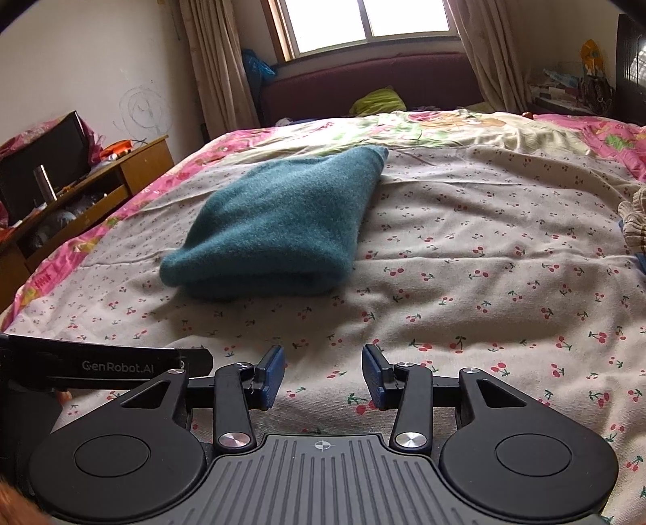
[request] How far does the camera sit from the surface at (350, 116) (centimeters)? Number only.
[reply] 184.0
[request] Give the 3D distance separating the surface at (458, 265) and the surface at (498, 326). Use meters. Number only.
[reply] 0.075
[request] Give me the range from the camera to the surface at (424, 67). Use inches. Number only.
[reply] 62.4
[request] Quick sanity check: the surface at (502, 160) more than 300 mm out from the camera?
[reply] Yes.
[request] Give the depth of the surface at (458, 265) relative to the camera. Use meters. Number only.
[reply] 0.260
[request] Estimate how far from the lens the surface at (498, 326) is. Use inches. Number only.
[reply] 8.1
